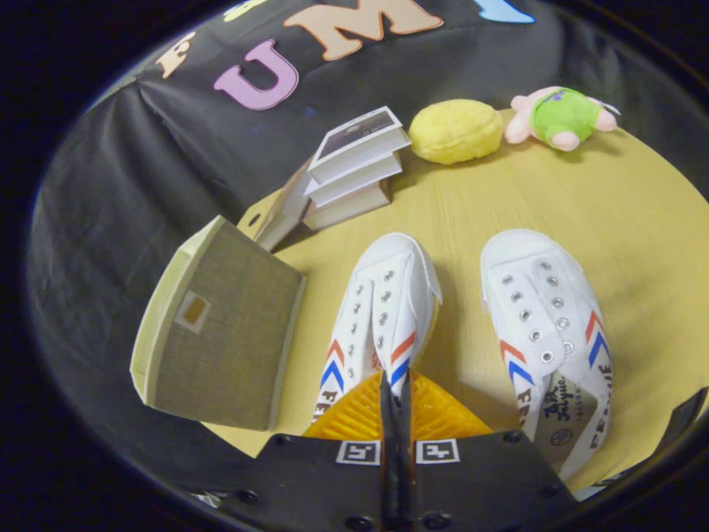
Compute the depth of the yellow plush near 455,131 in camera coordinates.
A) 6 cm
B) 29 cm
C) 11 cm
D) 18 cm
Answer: B) 29 cm
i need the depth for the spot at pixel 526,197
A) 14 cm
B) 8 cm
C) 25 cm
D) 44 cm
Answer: C) 25 cm
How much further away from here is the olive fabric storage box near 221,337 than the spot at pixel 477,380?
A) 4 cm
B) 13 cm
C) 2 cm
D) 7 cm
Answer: D) 7 cm
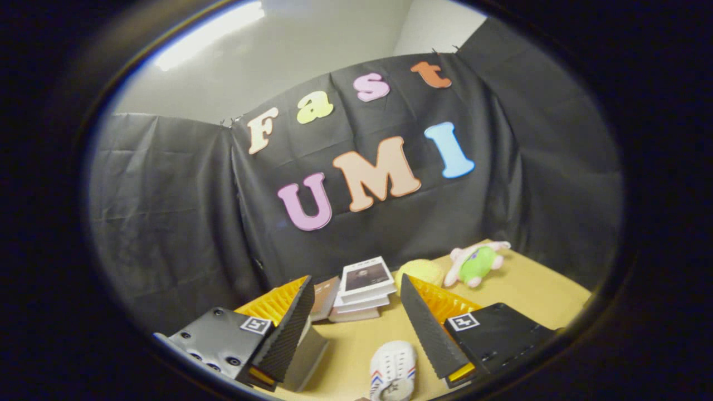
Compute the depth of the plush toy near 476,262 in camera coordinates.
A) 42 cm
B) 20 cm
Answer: A) 42 cm
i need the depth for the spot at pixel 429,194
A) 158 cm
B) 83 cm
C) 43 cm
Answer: B) 83 cm
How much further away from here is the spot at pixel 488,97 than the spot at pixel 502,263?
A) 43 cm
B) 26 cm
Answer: B) 26 cm
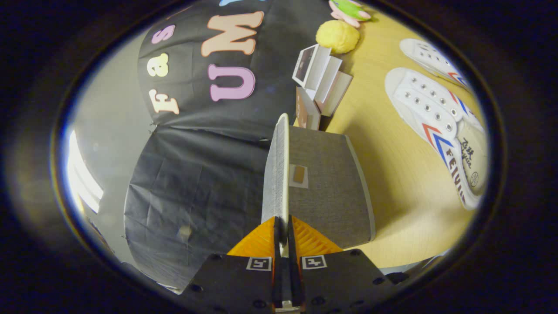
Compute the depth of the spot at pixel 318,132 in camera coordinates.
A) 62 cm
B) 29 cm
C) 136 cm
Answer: B) 29 cm
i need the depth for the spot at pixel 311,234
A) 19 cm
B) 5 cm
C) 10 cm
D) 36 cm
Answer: C) 10 cm
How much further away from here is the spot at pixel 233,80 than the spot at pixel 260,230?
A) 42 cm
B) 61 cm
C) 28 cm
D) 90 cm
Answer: B) 61 cm
